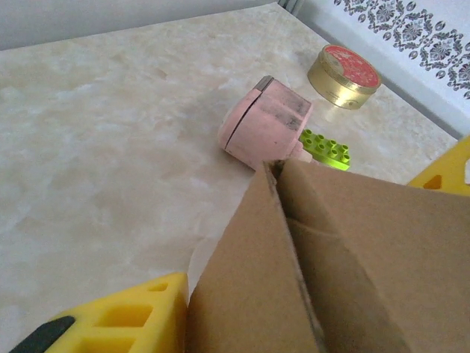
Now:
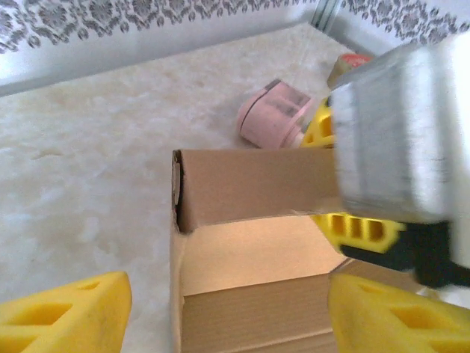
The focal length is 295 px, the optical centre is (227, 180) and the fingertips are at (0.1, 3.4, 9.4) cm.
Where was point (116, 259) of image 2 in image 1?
out of view
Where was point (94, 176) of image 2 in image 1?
[8, 229]
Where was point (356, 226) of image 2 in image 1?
out of view
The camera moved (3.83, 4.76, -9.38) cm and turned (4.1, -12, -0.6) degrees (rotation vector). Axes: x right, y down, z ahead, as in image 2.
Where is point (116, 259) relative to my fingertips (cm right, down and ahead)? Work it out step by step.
Same point in image 1: out of view, so can't triangulate
Estimated depth ≈ 25.3 cm
Right of the camera = (x - centre x) * depth / focal length = (116 - 227) * 25.3 / 295 = -9.5 cm
Down from the camera = (y - centre y) * depth / focal length = (259 - 180) * 25.3 / 295 = 6.8 cm
Offset = (right, down, depth) - fingertips = (-9.5, 6.8, 25.3) - (0.1, 3.4, 9.4) = (-9.6, 3.4, 15.9) cm
Between the fingers? no
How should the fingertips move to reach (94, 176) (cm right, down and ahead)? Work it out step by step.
Same point in image 1: (8, 229)
Lens distortion: small
With the camera's turn undone = (8, 229) rotated by (-4.1, 12, 0.6) degrees = (89, 242)
Parallax in y = 242 - 176 = 66 px
Pixels from centre = 242 - 180 = 62 px
Depth = (focal length * move down - pixels from centre * move ahead) / parallax = (295 * 4.76 - 62 * (-9.38)) / 66 = (1404.2 - (-581.56)) / 66 = 1985.76 / 66 = 30.1 cm
Right of the camera = (x - centre x) * depth / focal length = (94 - 227) * 30.1 / 295 = -13.6 cm
Down from the camera = (y - centre y) * depth / focal length = (176 - 180) * 30.1 / 295 = -0.4 cm
Offset = (right, down, depth) - fingertips = (-13.6, -0.4, 30.1) - (0.1, 3.4, 9.4) = (-13.7, -3.8, 20.7) cm
Between the fingers? no
